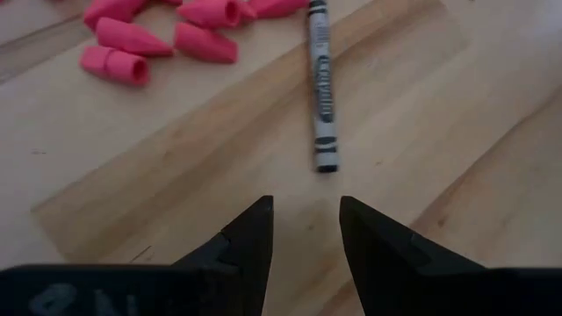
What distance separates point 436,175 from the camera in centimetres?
13.1

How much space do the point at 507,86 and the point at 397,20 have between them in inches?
2.72

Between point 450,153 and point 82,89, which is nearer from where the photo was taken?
point 82,89

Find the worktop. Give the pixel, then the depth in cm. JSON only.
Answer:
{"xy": [132, 158], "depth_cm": 10.5}

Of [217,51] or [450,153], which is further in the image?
[450,153]

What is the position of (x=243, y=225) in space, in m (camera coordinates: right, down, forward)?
(-0.011, 0.018, 0.078)

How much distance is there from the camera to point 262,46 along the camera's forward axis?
12.1 cm

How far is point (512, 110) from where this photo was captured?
14.6 centimetres

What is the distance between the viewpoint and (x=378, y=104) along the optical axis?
0.13m

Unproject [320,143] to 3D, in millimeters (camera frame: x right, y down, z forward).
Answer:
(16, -7, 119)

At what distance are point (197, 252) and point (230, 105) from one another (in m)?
0.07

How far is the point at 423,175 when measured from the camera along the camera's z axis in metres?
0.13

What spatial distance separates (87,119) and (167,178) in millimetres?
36

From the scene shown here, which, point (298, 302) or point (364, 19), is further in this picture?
point (364, 19)

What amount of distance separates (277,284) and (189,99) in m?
0.08

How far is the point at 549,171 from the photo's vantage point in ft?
0.48

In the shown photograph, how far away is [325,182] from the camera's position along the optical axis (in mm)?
119

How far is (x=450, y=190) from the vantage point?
0.13 m
